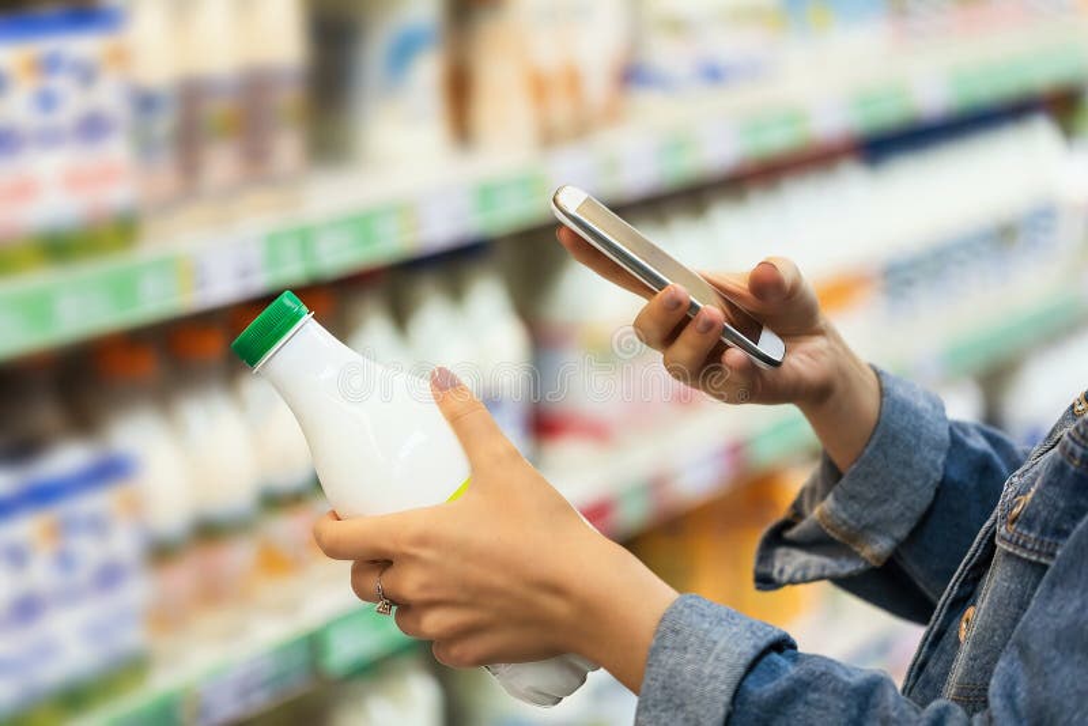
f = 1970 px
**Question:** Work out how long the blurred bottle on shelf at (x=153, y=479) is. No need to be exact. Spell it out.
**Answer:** Two hundred twenty-three millimetres.

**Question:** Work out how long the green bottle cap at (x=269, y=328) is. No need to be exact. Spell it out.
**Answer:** Forty-one millimetres.

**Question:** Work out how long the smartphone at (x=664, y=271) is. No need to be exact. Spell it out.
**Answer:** One hundred forty-six millimetres.

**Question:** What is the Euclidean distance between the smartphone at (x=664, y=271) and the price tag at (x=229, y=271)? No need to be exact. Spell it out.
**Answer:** Three hundred seventy-seven millimetres.

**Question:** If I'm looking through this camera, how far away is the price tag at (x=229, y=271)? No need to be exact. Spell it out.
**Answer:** One thousand two hundred ninety-nine millimetres.

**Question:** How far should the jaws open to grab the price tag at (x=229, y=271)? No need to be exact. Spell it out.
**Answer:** Fifty-five millimetres.

